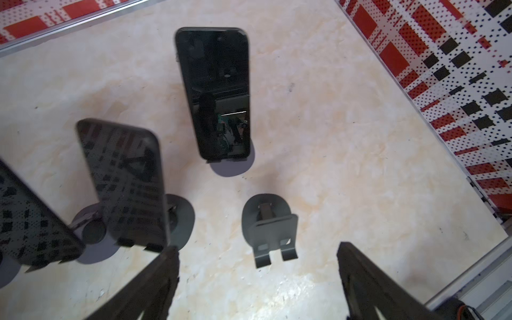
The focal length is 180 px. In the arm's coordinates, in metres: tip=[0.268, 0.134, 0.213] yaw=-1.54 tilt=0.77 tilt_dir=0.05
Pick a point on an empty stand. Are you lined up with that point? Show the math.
Empty stand: pixel (270, 230)
Going straight down, the gripper lands at: (258, 235)
Gap right in the picture ≈ 0.013 m
Gap up in the picture ≈ 0.005 m
Picture right, in the arm's axes = (cos(yaw), sin(yaw)) = (cos(-1.54), sin(-1.54)) = (0.031, -1.000)
Picture up, in the arm's axes = (-sin(yaw), cos(yaw)) = (1.000, 0.031)
Move = gap right × picture right + gap up × picture up = 0.013 × (0.031, -1.000) + 0.005 × (1.000, 0.031) = (0.005, -0.013) m
Target = tip + move = (0.268, 0.134) + (0.005, -0.013) = (0.273, 0.121) m
Length of the move = √(0.005² + (-0.013)²) = 0.014 m
Lined up (within 0.02 m)? 0.014 < 0.02, so yes
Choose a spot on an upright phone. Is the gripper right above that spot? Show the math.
Upright phone: pixel (215, 94)
Going straight down, the gripper lands at: (258, 235)
Gap right in the picture ≈ -0.048 m
Gap up in the picture ≈ 0.143 m
Picture right, in the arm's axes = (cos(yaw), sin(yaw)) = (cos(-1.54), sin(-1.54)) = (0.031, -1.000)
Picture up, in the arm's axes = (-sin(yaw), cos(yaw)) = (1.000, 0.031)
Move = gap right × picture right + gap up × picture up = -0.048 × (0.031, -1.000) + 0.143 × (1.000, 0.031) = (0.142, 0.052) m
Target = tip + move = (0.268, 0.134) + (0.142, 0.052) = (0.410, 0.186) m
Length of the move = √(0.142² + 0.052²) = 0.151 m
Lined up (within 0.02 m)? 0.151 ≥ 0.02, so no
